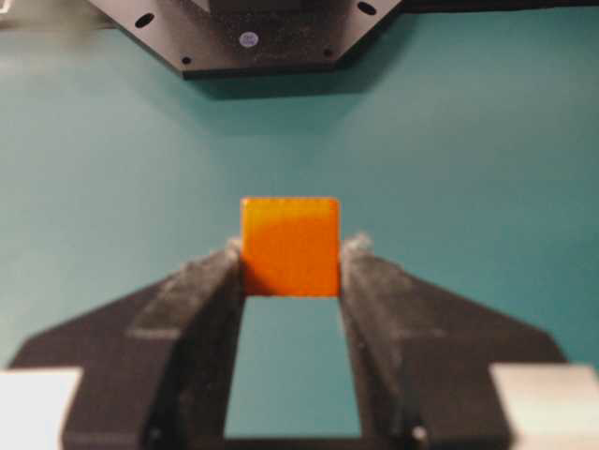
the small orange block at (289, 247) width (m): 0.024
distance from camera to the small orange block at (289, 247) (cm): 14.4
